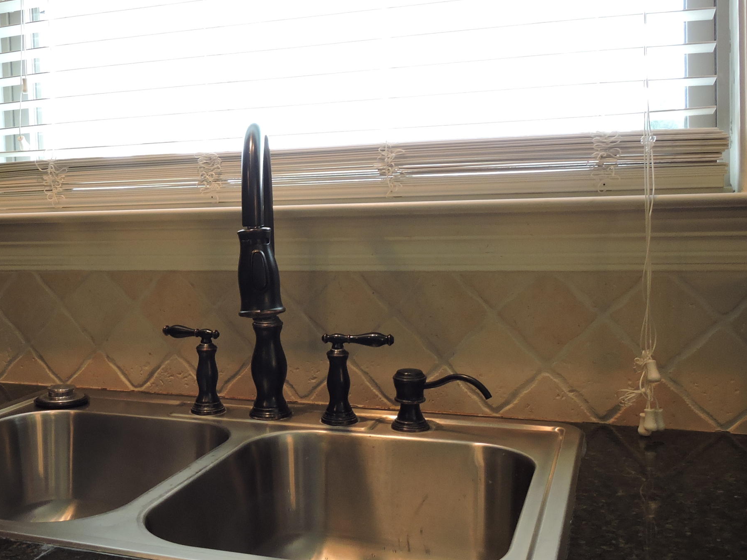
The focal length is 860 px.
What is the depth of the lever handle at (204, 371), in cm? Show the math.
Endpoints: (190, 327), (197, 414)
True size ≈ 12.9 cm
Apparent size = √((197 - 190)² + (414 - 327)²) = 87 px
Distance from the camera = focal length · true size / apparent size = 860 · 12.9 / 87 = 127.5 cm
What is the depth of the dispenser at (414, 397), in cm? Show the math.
Endpoints: (395, 394), (490, 397)
True size ≈ 12.4 cm
Apparent size = √((490 - 395)² + (397 - 394)²) = 95 px
Distance from the camera = focal length · true size / apparent size = 860 · 12.4 / 95 = 112.3 cm
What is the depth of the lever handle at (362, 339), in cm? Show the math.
Endpoints: (322, 341), (394, 339)
True size ≈ 9.7 cm
Apparent size = √((394 - 322)² + (341 - 339)²) = 72 px
Distance from the camera = focal length · true size / apparent size = 860 · 9.7 / 72 = 115.9 cm
